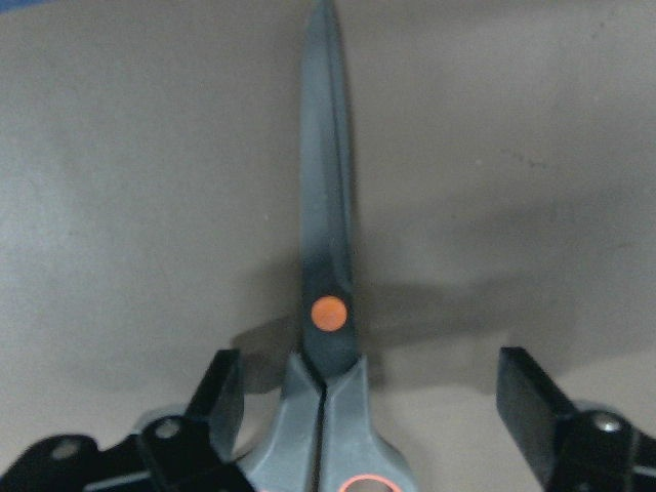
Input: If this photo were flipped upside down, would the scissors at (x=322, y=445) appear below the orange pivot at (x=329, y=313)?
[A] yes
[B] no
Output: B
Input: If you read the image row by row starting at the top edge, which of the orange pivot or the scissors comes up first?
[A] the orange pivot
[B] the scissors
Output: A
